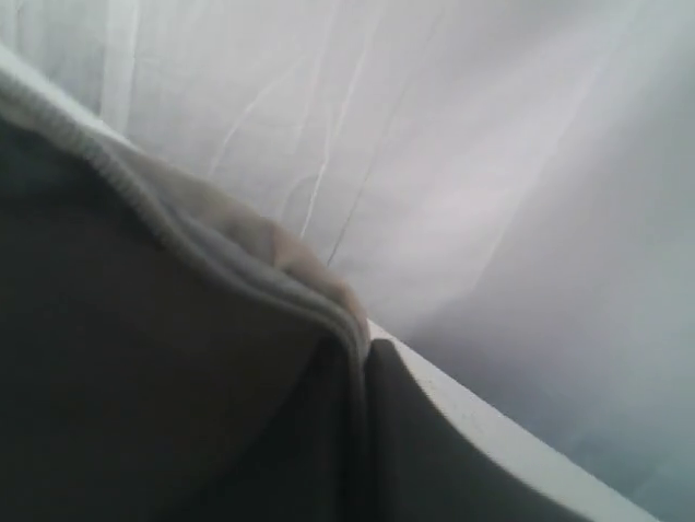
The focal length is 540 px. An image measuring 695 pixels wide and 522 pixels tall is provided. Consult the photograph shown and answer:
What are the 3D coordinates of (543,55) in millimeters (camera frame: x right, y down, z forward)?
(163, -171, 446)

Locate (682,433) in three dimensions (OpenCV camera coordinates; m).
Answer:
(0.305, 0.157, 0.502)

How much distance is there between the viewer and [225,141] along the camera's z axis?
0.678 metres

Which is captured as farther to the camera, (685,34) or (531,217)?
(531,217)

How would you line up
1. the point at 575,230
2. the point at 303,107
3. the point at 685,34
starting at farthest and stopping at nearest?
the point at 303,107 → the point at 575,230 → the point at 685,34

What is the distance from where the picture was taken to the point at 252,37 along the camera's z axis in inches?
23.54

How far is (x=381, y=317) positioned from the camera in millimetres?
644

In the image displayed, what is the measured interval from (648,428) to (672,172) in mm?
246

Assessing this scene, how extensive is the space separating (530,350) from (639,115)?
9.71 inches

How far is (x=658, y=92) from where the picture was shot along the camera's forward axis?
0.410m

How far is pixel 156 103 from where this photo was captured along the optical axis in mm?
722

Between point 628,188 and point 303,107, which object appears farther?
point 303,107

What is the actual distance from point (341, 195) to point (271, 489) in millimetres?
555

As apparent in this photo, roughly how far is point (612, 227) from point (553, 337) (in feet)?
0.419

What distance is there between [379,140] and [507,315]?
0.730 ft

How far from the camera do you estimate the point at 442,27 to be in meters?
0.482

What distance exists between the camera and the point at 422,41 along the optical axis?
1.629ft

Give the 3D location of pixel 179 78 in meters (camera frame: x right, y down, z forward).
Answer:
(-0.214, -0.233, 0.682)

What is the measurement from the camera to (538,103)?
462 millimetres

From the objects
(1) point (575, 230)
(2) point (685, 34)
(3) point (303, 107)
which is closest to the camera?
(2) point (685, 34)

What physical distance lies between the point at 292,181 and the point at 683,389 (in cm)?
44.7

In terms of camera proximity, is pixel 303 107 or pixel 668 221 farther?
pixel 303 107

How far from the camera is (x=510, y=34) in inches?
17.86
